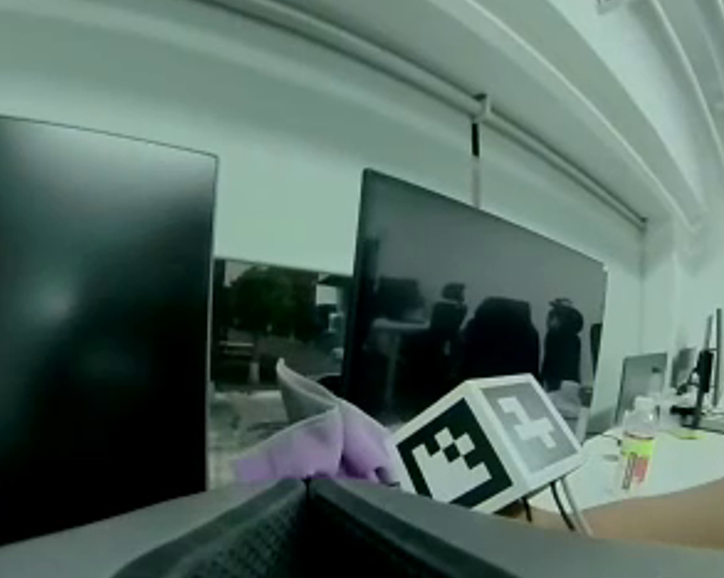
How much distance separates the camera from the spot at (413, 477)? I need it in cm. About 19.5 centimeters.
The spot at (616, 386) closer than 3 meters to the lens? yes
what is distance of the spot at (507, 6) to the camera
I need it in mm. It's about 943 millimeters away.
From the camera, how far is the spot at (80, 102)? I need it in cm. The camera is 51.8 centimeters from the spot at (80, 102).
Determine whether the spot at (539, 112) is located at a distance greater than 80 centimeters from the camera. yes
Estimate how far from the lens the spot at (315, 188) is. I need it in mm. About 809 millimeters from the camera.
